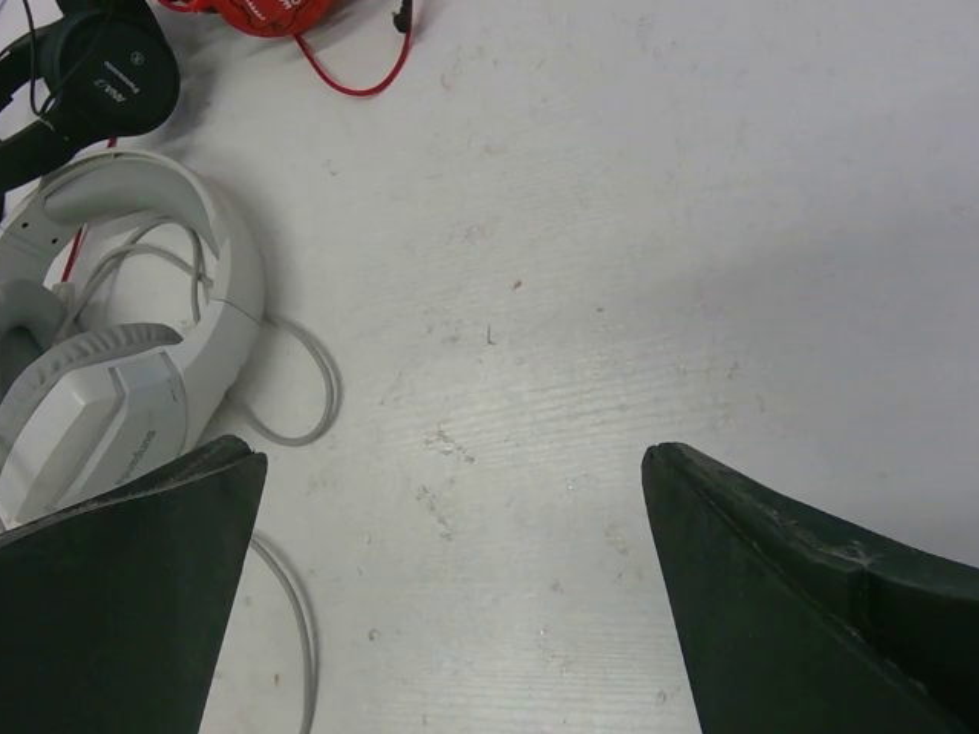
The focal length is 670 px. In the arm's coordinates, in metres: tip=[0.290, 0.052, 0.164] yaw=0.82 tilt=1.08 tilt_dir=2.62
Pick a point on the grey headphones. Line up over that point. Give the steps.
Grey headphones: pixel (94, 353)
Going straight down, the gripper lands at: (598, 462)
Offset right in the image ≈ -0.220 m
Offset up in the image ≈ 0.051 m
Image right, in the arm's axes = (cos(yaw), sin(yaw)) = (cos(0.82), sin(0.82)) = (0.682, 0.731)
Image up, in the arm's axes = (-sin(yaw), cos(yaw)) = (-0.731, 0.682)
Move = offset right × image right + offset up × image up = -0.220 × (0.682, 0.731) + 0.051 × (-0.731, 0.682) = (-0.187, -0.126) m
New position = tip + move = (0.290, 0.052) + (-0.187, -0.126) = (0.103, -0.074) m
Distance to move = √((-0.187)² + (-0.126)²) = 0.225 m
Lined up before the move (within 0.02 m)? 0.225 ≥ 0.02, so no
